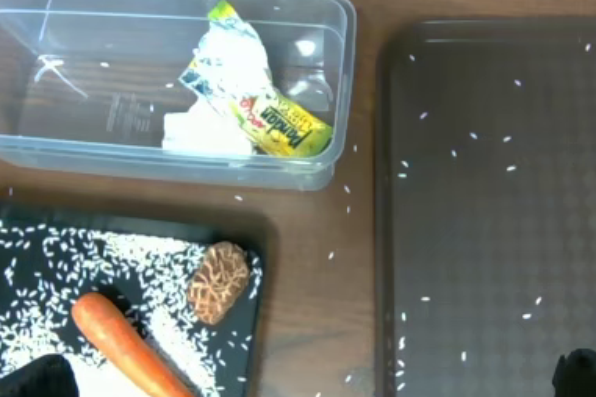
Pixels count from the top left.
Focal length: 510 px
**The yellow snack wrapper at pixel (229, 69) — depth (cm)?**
40.1

